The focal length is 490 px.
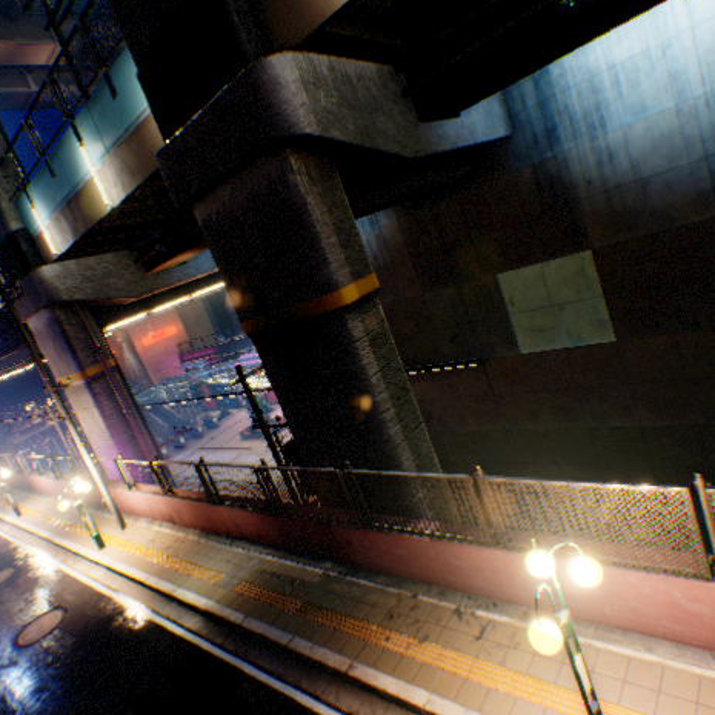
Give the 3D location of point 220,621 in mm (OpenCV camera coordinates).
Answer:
(-2820, 5377, 9719)

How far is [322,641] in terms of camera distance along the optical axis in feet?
26.6

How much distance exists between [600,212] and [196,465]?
13407mm

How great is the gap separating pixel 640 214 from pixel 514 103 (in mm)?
4830

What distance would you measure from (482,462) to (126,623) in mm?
14786

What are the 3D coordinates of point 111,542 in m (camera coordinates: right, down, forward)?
(-7.83, 5.85, 14.79)

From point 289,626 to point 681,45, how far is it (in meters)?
15.8

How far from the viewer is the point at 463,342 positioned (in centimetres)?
1938

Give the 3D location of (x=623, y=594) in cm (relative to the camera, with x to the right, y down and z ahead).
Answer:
(325, 295, 648)

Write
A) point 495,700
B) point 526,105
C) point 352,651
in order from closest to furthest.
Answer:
point 495,700 < point 352,651 < point 526,105

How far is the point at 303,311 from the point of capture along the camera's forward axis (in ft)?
32.7

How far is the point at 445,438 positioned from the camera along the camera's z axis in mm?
21799

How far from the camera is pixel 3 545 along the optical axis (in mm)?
18664

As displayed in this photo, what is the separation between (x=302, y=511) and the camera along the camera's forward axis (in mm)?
9937

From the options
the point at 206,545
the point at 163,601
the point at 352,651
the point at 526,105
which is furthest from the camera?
the point at 526,105

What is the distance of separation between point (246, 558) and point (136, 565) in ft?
12.7

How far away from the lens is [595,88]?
14012 millimetres

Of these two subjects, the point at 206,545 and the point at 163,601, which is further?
the point at 206,545

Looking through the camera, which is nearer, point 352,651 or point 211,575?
point 352,651

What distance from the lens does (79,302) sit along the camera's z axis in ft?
60.2

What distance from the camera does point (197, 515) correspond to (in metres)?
13.2

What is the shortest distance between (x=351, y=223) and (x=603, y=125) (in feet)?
28.9

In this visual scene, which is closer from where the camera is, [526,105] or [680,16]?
[680,16]
